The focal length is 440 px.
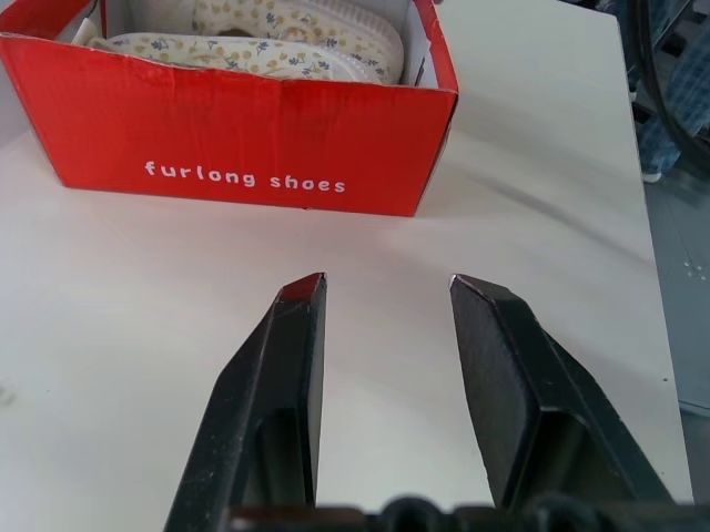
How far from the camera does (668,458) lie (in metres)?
0.185

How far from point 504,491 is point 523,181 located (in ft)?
0.844

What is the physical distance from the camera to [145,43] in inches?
9.67

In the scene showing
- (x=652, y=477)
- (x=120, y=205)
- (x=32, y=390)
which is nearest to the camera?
(x=652, y=477)

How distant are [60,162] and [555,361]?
0.247 meters

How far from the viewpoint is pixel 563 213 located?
27.7 centimetres

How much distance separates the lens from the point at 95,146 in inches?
8.40

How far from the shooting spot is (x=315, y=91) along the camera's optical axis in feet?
0.629

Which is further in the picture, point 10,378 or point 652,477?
point 10,378

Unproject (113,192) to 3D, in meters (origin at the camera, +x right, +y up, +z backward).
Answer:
(-0.131, 0.041, -0.236)

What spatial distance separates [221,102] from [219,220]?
6.4cm

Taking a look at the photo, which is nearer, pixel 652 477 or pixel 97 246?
pixel 652 477

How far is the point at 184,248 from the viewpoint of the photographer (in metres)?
0.220

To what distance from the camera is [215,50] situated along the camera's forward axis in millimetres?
243

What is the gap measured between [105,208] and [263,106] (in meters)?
0.103

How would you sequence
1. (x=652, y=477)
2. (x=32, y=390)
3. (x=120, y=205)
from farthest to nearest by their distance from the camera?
1. (x=120, y=205)
2. (x=32, y=390)
3. (x=652, y=477)

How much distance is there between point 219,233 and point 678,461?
237mm

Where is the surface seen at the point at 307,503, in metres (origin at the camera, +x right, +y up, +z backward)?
(-0.008, -0.038, -0.070)

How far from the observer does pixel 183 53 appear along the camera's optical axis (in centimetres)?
24.2

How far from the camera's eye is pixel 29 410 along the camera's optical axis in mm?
162

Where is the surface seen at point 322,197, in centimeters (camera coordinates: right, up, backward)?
(-1.8, 3.8, -24.1)

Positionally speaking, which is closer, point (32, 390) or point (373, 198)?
point (32, 390)

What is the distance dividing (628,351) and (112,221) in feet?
0.881
